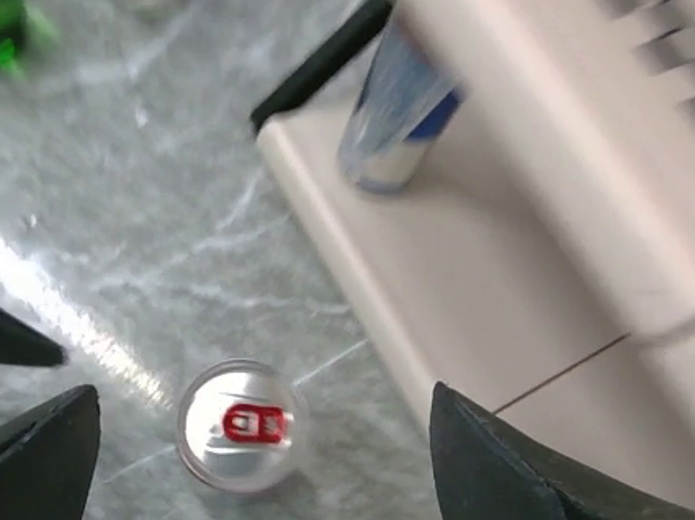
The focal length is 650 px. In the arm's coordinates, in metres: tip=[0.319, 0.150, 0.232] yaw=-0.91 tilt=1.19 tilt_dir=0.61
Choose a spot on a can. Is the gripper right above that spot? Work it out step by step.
Can: pixel (262, 407)
Going straight down, the gripper lands at: (243, 451)
Offset right in the image ≈ 0.007 m
Offset up in the image ≈ 0.017 m
Image right, in the arm's axes = (cos(yaw), sin(yaw)) = (cos(-0.91), sin(-0.91)) = (0.614, -0.790)
Image up, in the arm's axes = (-sin(yaw), cos(yaw)) = (0.790, 0.614)
Move = offset right × image right + offset up × image up = 0.007 × (0.614, -0.790) + 0.017 × (0.790, 0.614) = (0.018, 0.005) m
Target = tip + move = (0.319, 0.150) + (0.018, 0.005) = (0.337, 0.155) m
Distance to move = √(0.018² + 0.005²) = 0.019 m
Lined up (within 0.02 m)? 0.019 < 0.02, so yes
